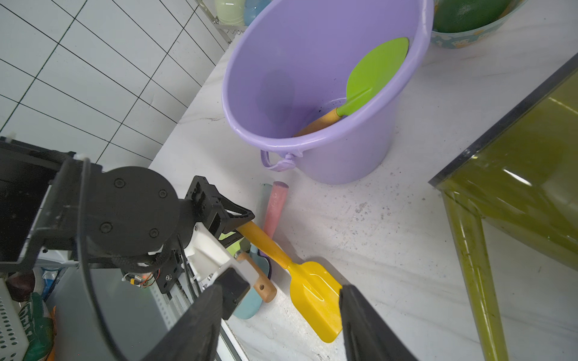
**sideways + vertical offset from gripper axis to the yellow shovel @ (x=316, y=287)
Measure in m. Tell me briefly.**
It's 0.046 metres right and 0.154 metres down.

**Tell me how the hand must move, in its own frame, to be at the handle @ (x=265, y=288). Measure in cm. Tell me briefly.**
Go 2.2 centimetres left, 16.6 centimetres down and 12.8 centimetres forward.

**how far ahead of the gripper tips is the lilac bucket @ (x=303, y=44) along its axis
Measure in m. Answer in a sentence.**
Moving straight along its axis, the tool tip reaches the level of the lilac bucket @ (x=303, y=44) after 0.274 metres.

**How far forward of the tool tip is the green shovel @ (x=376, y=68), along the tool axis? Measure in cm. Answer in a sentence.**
Ignoring sideways offset, the green shovel @ (x=376, y=68) is ahead of the fingertips along the tool axis by 20.4 centimetres.

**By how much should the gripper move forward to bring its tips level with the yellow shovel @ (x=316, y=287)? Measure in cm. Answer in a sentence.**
Along the gripper's pointing direction, the yellow shovel @ (x=316, y=287) lies ahead of the fingertips by 12.1 centimetres.

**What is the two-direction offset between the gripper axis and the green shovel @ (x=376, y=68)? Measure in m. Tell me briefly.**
It's 0.110 metres right and 0.092 metres up.

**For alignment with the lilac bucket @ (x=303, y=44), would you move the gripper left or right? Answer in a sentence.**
For alignment with the lilac bucket @ (x=303, y=44), the direction of travel is right.

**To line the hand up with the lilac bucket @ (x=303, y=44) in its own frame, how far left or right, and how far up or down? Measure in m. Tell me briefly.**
Move the gripper 0.030 metres right and 0.121 metres up.

